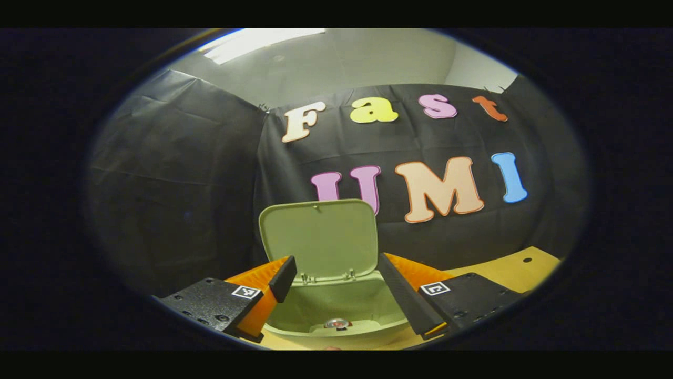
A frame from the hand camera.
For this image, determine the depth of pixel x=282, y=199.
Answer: 78.9 cm
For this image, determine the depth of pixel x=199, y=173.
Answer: 49.6 cm
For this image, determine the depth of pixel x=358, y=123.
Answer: 73.3 cm
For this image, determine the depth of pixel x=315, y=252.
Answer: 26.2 cm
